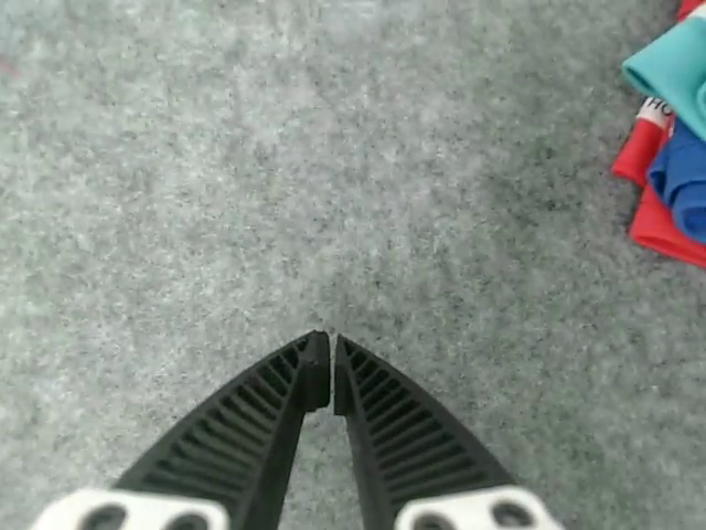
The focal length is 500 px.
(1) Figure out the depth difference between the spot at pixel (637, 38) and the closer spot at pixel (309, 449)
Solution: 2.1 cm
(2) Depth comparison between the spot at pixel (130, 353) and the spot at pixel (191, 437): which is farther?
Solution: the spot at pixel (130, 353)
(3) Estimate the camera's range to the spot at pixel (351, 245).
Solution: 14.4 cm
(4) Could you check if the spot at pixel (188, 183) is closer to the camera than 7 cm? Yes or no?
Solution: no
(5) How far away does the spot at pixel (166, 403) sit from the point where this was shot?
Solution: 13.6 cm
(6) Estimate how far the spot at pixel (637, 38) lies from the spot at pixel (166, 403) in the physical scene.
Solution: 17.7 cm
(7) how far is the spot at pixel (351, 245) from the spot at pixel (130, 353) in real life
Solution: 6.8 cm
